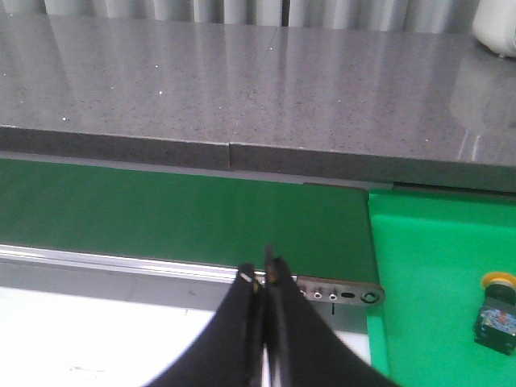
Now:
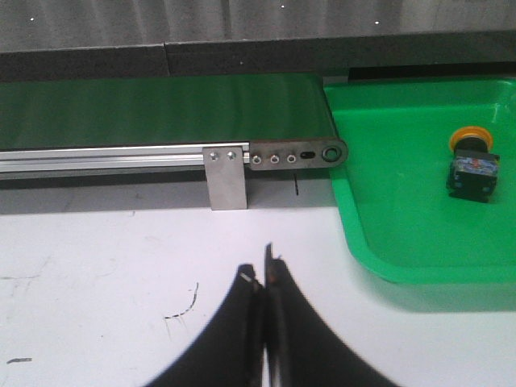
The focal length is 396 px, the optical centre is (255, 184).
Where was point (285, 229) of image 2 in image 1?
hidden
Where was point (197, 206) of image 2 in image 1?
hidden
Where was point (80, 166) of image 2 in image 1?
[149, 273]
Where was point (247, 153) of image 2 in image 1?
hidden
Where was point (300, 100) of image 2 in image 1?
[346, 228]
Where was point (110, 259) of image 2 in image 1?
[164, 361]
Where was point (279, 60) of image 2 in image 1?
[330, 167]
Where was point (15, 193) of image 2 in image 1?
[88, 272]
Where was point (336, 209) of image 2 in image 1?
[367, 339]
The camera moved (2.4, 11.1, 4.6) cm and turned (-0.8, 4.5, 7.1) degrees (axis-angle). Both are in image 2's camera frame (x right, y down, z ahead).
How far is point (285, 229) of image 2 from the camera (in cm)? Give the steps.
Match in image 1: hidden, so can't triangulate
Depth ≈ 34.0 cm
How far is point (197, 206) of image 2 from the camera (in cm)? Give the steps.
Match in image 1: hidden, so can't triangulate
Depth ≈ 37.0 cm
